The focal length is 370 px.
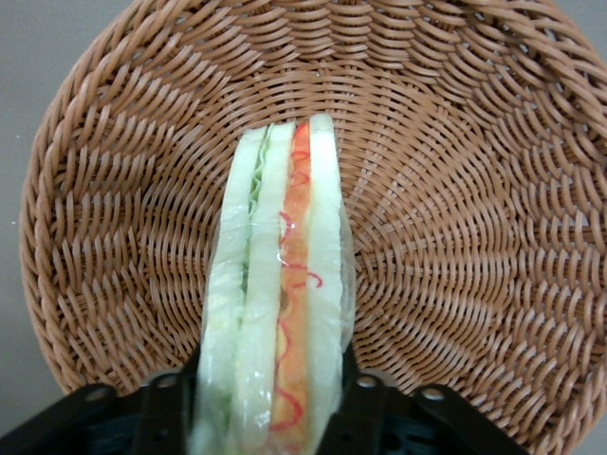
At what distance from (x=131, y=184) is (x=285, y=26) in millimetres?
114

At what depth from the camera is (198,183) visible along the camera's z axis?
20.6 centimetres

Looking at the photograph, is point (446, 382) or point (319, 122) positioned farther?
point (446, 382)

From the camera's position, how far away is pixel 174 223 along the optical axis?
212 millimetres

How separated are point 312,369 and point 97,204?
144 mm

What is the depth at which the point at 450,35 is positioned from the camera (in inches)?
6.34

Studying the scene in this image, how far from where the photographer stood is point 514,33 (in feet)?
0.485

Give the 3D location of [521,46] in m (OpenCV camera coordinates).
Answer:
(0.090, -0.078, 0.153)

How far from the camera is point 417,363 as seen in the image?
8.80 inches

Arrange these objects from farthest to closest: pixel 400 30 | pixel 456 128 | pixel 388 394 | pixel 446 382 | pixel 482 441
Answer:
pixel 446 382, pixel 456 128, pixel 400 30, pixel 388 394, pixel 482 441

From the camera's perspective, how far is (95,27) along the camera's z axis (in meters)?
0.205

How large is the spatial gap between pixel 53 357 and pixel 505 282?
0.806 feet

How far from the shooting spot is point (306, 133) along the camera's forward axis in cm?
16.8

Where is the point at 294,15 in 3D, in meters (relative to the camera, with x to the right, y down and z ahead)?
(-0.005, -0.099, 0.166)

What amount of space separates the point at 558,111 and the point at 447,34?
59 millimetres

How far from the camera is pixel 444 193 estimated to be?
0.201 meters

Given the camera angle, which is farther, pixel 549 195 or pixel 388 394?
pixel 549 195
